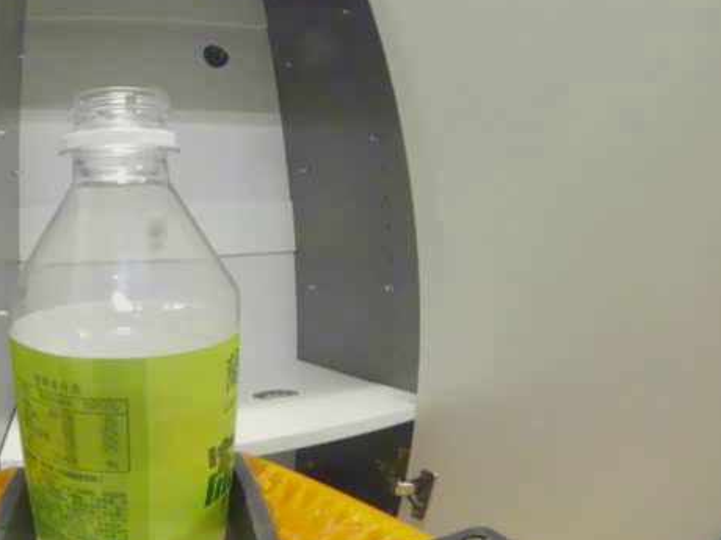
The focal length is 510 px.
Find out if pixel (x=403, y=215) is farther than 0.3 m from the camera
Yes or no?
Yes.
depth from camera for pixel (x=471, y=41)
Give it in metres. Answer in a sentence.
Relative to the camera, pixel (x=471, y=41) sits at a depth of 0.363 m.
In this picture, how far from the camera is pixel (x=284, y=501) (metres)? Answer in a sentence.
The range from the camera to pixel (x=284, y=501) is 0.120 m.
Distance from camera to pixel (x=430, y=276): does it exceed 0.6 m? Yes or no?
No.
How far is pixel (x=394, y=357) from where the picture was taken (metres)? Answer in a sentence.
The distance from the camera to pixel (x=394, y=357) is 0.514 m.
